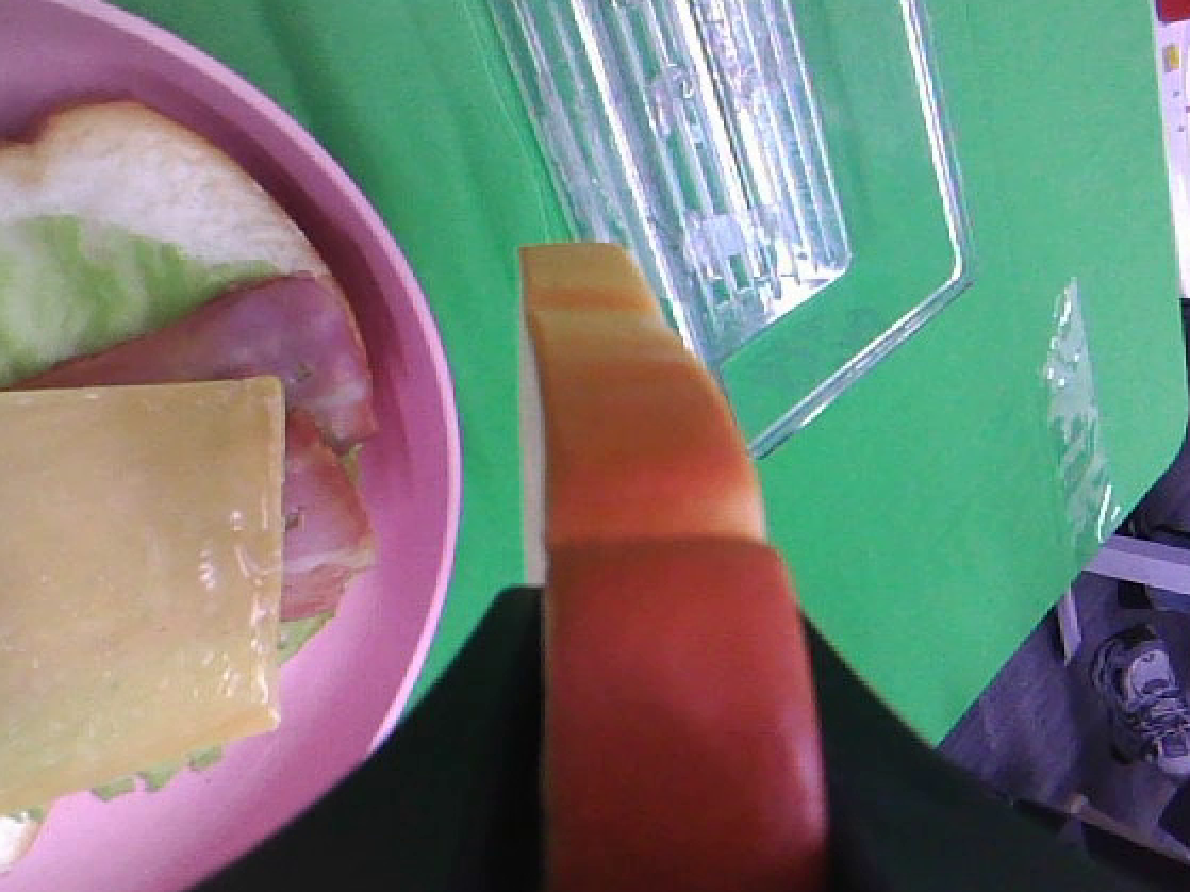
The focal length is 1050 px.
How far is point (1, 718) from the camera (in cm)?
19.8
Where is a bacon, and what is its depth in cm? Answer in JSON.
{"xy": [286, 328], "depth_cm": 23.0}
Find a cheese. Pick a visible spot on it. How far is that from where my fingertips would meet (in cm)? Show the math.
Where the fingertips would meet: at (633, 659), depth ≈ 12.1 cm
Cheese: at (120, 516), depth ≈ 20.6 cm
Ahead = object depth − fingertip depth = 20.6 − 12.1 = 8.5 cm
Right of the fingertips ≈ -10.0 cm
Down from the fingertips ≈ -0.6 cm
Distance = √(ahead² + right² + down²) = √(8.5² + (-10.0)² + (-0.6)²) = 13.1 cm
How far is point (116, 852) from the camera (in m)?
0.235
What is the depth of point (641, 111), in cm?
33.0
